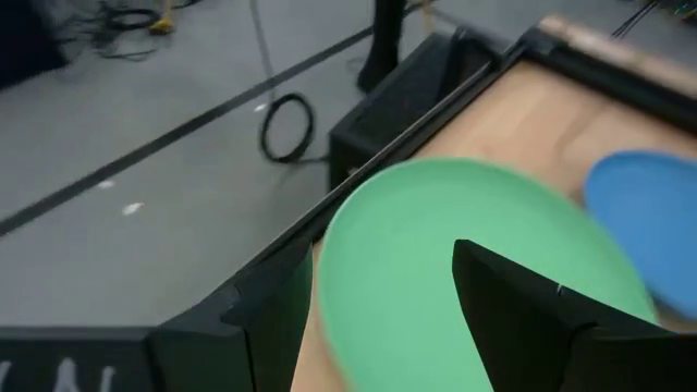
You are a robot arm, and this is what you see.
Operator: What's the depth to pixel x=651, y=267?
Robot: Approximately 32.6 centimetres.
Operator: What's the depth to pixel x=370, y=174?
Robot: Approximately 35.1 centimetres.
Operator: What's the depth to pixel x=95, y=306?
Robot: Approximately 107.5 centimetres.
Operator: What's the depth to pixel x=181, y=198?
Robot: Approximately 133.4 centimetres.
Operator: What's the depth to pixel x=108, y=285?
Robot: Approximately 111.7 centimetres.
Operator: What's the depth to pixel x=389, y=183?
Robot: Approximately 31.8 centimetres.
